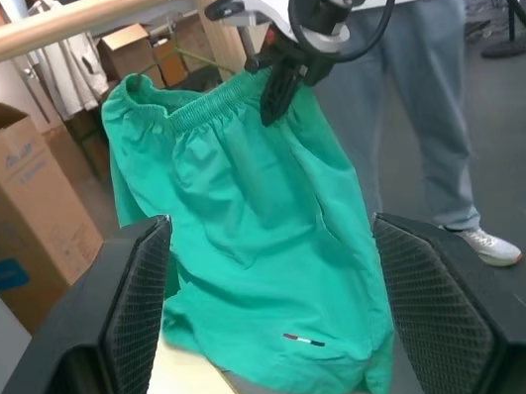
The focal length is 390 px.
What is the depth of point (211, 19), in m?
0.33
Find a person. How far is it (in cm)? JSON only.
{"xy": [420, 82], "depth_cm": 104.1}
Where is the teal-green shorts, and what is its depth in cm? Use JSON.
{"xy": [261, 242], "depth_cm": 43.5}
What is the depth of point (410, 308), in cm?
8.7
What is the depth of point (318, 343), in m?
0.36
